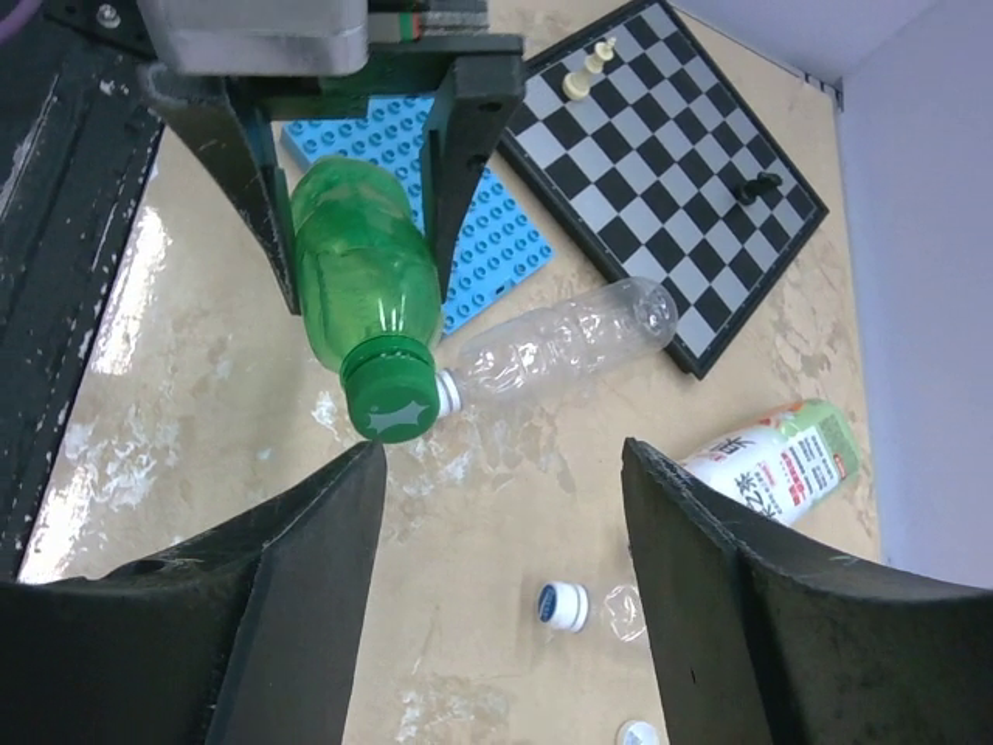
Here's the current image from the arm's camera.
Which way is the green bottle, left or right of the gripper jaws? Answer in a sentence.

For alignment with the green bottle, the direction of travel is left.

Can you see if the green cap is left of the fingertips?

yep

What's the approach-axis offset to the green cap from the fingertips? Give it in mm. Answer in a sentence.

Only counting the approach direction, the green cap is forward of the fingertip plane by 42 mm.

